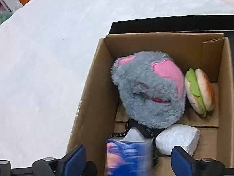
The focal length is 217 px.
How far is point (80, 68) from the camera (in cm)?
38.3
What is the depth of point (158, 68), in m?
0.236
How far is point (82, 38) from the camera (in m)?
0.424
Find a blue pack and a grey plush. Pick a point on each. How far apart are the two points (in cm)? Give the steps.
Blue pack: at (129, 174), depth ≈ 22.4 cm
Grey plush: at (149, 91), depth ≈ 22.9 cm
Gap in the image plane ≈ 9.2 cm
Depth gap = 22.9 − 22.4 = 0.5 cm
Straight-line distance = √(gap in the image plane² + depth gap²) = √(9.2² + 0.5²) = 9.2 cm
